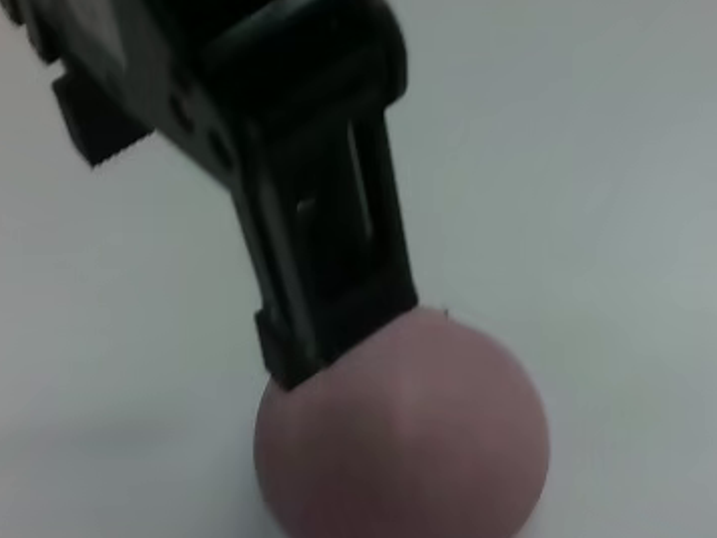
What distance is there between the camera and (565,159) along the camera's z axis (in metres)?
0.32

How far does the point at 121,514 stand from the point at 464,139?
133 millimetres

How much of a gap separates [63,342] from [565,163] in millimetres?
140

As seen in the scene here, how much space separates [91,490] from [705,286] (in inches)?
6.50

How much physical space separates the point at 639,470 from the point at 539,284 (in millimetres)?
53

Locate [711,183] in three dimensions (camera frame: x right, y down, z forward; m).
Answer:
(0.089, -0.021, 0.319)

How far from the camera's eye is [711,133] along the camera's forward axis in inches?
12.68

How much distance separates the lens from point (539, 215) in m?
0.32

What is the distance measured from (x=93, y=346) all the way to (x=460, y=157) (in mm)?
109

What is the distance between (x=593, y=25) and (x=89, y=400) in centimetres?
16.5

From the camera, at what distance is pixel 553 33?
33.2cm

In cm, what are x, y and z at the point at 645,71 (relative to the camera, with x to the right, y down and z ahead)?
(7.4, -5.1, 32.8)

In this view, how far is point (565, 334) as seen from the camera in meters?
0.31

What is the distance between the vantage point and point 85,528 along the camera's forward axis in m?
0.31

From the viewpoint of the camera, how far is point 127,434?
12.50 inches

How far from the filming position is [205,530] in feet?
1.02

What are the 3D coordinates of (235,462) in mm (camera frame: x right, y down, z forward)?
(-32, 50, 313)

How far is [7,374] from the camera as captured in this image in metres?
0.32
